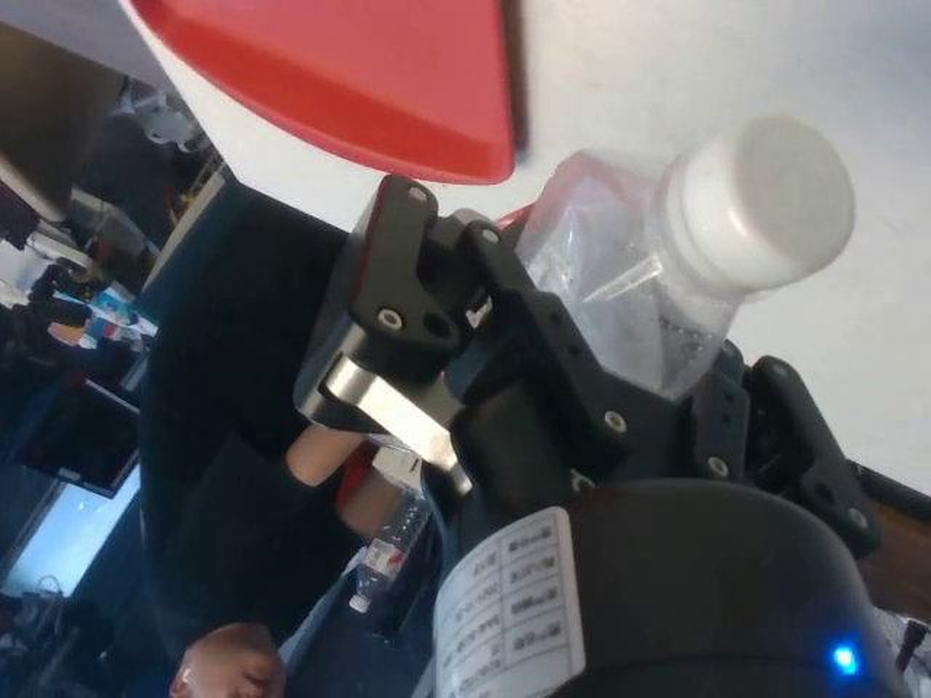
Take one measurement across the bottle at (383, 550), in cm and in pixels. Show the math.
Actual size ~ 6.4 cm
Opposite edges: (371, 544), (403, 561)
Apparent size = sqrt((403 - 371)**2 + (561 - 544)**2) = 36 px
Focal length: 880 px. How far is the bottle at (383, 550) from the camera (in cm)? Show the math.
Distance from the camera = focal length * actual size / apparent size = 880 * 6.4 / 36 = 156.4 cm
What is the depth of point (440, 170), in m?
0.510
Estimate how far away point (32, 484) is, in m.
4.930
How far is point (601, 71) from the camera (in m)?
0.394
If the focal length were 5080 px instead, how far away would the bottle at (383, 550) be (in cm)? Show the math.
Distance from the camera = focal length * actual size / apparent size = 5080 * 6.4 / 36 = 903.1 cm
